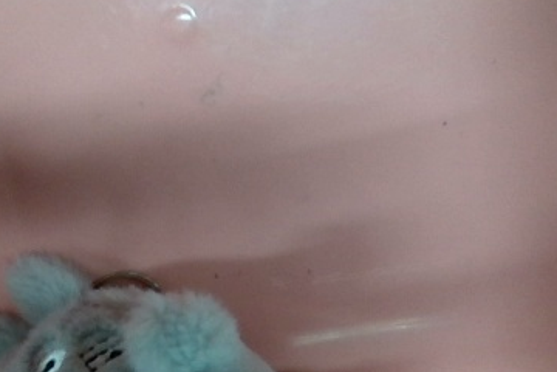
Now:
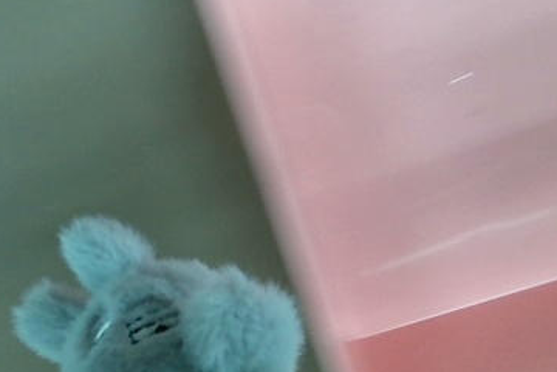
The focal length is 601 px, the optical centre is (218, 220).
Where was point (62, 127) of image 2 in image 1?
out of view
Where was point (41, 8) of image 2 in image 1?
out of view
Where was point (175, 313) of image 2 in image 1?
moved
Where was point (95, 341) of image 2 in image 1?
moved
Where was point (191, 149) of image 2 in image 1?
out of view
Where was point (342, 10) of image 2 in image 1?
out of view
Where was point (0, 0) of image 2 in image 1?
out of view
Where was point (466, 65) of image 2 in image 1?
out of view
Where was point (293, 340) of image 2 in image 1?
moved
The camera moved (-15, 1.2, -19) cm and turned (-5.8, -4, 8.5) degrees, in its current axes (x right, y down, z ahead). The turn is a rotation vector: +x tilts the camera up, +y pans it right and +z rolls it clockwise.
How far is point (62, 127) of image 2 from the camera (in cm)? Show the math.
In image 1: out of view, so can't triangulate
Depth ≈ 35.4 cm
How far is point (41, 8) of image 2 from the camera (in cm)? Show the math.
In image 1: out of view, so can't triangulate
Depth ≈ 32.8 cm
